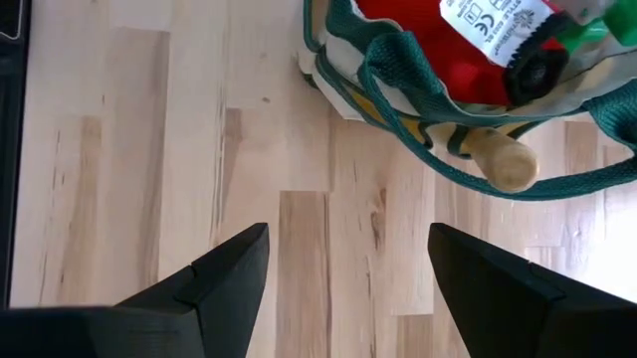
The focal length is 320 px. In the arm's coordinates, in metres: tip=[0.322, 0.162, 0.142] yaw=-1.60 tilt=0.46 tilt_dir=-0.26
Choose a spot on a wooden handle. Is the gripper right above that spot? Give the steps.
Wooden handle: pixel (500, 161)
Going straight down, the gripper lands at: (316, 218)
Gap right in the image ≈ 0.047 m
Gap up in the image ≈ 0.024 m
Image right, in the arm's axes = (cos(yaw), sin(yaw)) = (cos(-1.60), sin(-1.60)) = (-0.029, -1.000)
Image up, in the arm's axes = (-sin(yaw), cos(yaw)) = (1.000, -0.029)
Move = gap right · image right + gap up · image up = 0.047 · (-0.029, -1.000) + 0.024 · (1.000, -0.029) = (0.023, -0.048) m
Goal = tip + move = (0.322, 0.162) + (0.023, -0.048) = (0.345, 0.114) m
Distance to move = √(0.023² + (-0.048)²) = 0.053 m
Lined up (within 0.02 m)? 0.053 ≥ 0.02, so no
